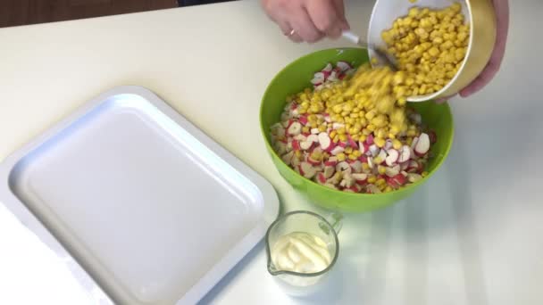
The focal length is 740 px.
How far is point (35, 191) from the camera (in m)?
1.02
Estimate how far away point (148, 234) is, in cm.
98.0
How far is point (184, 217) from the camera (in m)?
1.00
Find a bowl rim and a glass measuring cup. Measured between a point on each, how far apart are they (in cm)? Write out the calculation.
Bowl rim: pixel (336, 190), depth ≈ 91.6 cm
Glass measuring cup: pixel (312, 228), depth ≈ 95.6 cm
Difference across the image ≈ 5.9 cm
Depth difference = 95.6 - 91.6 = 4.0 cm
Total distance = √(difference across the image² + depth difference²) = √(5.9² + 4.0²) = 7.1 cm
